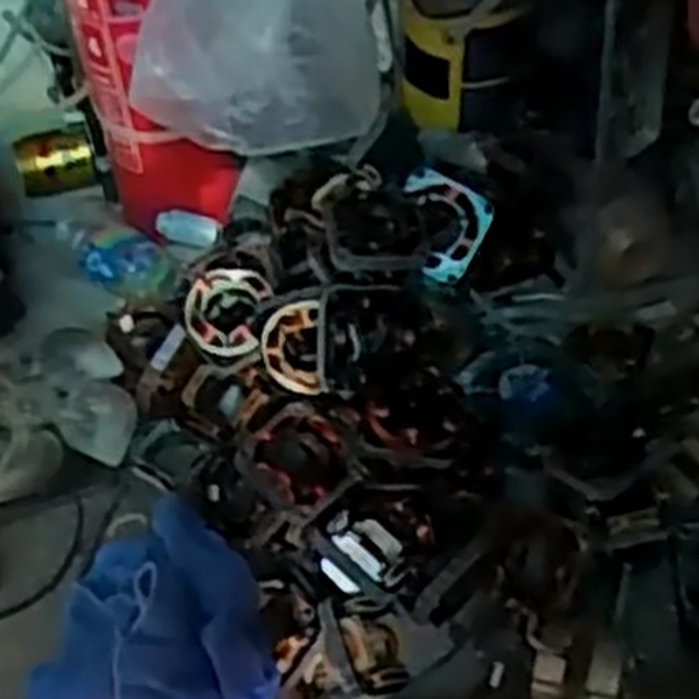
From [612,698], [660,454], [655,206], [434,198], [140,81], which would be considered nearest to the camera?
[140,81]

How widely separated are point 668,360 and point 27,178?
2.262 feet

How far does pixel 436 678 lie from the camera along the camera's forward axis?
0.915 meters

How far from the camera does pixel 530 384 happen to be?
41.42 inches

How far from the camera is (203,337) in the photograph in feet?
3.363

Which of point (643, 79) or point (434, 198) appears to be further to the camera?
point (643, 79)

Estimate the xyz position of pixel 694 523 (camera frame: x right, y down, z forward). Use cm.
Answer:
(28.8, 14.6, 99.3)

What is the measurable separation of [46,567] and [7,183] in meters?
0.500

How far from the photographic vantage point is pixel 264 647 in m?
0.937

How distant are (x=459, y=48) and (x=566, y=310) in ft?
1.017

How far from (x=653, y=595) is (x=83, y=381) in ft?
1.717

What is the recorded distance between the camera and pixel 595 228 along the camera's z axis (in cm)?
116.9

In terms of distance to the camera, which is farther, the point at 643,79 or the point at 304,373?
the point at 643,79

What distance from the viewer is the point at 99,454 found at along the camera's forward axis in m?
1.018

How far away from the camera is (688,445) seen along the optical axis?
3.239ft

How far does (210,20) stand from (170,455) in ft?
1.732

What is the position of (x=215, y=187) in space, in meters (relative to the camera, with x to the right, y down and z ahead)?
(-0.135, -0.161, 1.214)

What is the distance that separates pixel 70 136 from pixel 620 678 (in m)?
0.770

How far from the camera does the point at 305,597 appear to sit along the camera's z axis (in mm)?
924

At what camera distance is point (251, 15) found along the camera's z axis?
673mm

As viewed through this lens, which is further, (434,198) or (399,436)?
(434,198)

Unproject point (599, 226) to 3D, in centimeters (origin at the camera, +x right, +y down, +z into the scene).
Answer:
(23.8, -11.5, 116.7)

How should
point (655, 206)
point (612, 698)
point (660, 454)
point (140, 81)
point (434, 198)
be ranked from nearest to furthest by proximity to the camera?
1. point (140, 81)
2. point (612, 698)
3. point (660, 454)
4. point (434, 198)
5. point (655, 206)
